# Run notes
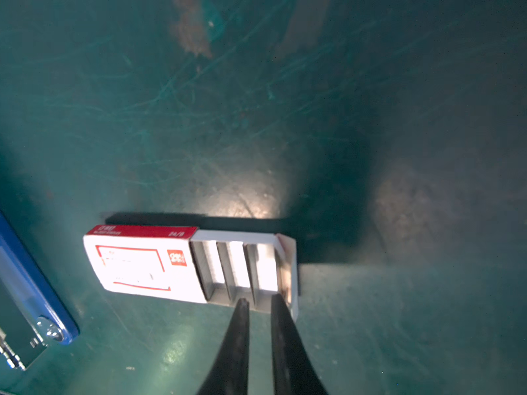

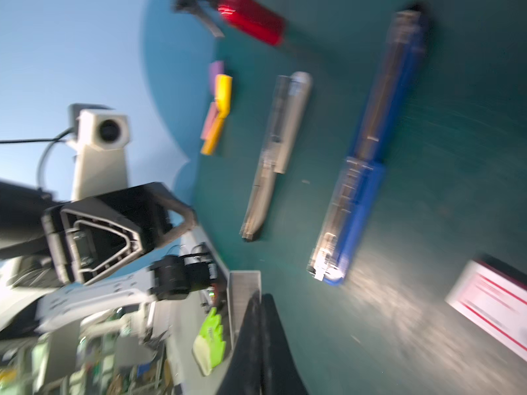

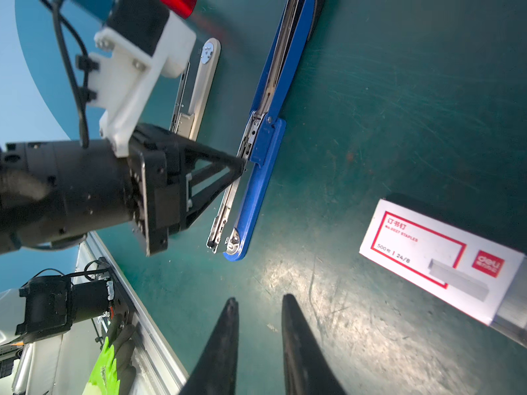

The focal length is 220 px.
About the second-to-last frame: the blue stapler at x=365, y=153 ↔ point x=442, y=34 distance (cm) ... 11.8
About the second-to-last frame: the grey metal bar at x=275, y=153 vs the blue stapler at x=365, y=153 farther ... grey metal bar
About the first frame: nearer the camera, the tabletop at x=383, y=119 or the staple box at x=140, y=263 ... tabletop
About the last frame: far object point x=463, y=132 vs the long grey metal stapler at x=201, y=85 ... long grey metal stapler at x=201, y=85
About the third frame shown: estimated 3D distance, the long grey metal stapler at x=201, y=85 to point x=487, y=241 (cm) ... 32.0
